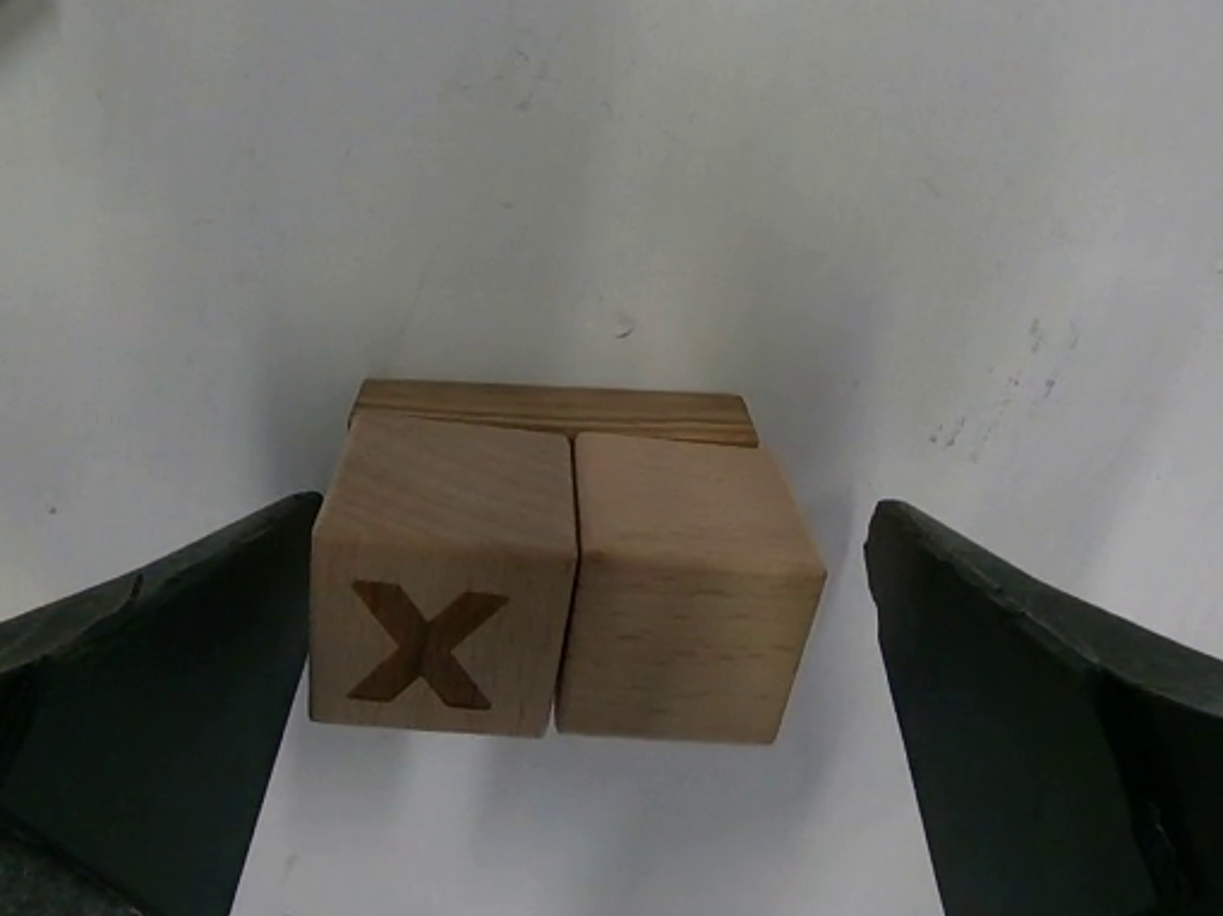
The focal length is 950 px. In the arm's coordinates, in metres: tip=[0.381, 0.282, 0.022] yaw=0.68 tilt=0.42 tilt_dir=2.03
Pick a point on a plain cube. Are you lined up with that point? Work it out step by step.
Plain cube: at (694, 593)
Spot straight below the gripper: (594, 517)
Error right in the image: about 0.010 m
Error up in the image: about 0.012 m, after correcting for the viewing angle (in raw pixels, the point is below the landing spot)
Image right, in the arm's axes = (cos(yaw), sin(yaw)) = (cos(0.68), sin(0.68)) = (0.778, 0.629)
Image up, in the arm's axes = (-sin(yaw), cos(yaw)) = (-0.629, 0.778)
Move = error right * image right + error up * image up = 0.010 * (0.778, 0.629) + 0.012 * (-0.629, 0.778) = (0.000, 0.016) m
Target = tip + move = (0.381, 0.282) + (0.000, 0.016) = (0.381, 0.298) m
Length of the move = sqrt(0.000^2 + 0.016^2) = 0.016 m
Lined up (within 0.02 m)? 0.016 < 0.02, so yes
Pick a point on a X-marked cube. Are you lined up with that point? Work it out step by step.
X-marked cube: at (444, 607)
Spot straight below the gripper: (594, 517)
Error right in the image: about -0.019 m
Error up in the image: about 0.012 m, after correcting for the viewing angle (in raw pixels, the point is below the landing spot)
Image right, in the arm's axes = (cos(yaw), sin(yaw)) = (cos(0.68), sin(0.68)) = (0.778, 0.629)
Image up, in the arm's axes = (-sin(yaw), cos(yaw)) = (-0.629, 0.778)
Move = error right * image right + error up * image up = -0.019 * (0.778, 0.629) + 0.012 * (-0.629, 0.778) = (-0.022, -0.003) m
Target = tip + move = (0.381, 0.282) + (-0.022, -0.003) = (0.359, 0.279) m
Length of the move = sqrt((-0.022)^2 + (-0.003)^2) = 0.022 m
Lined up (within 0.02 m)? 0.022 >= 0.02, so no
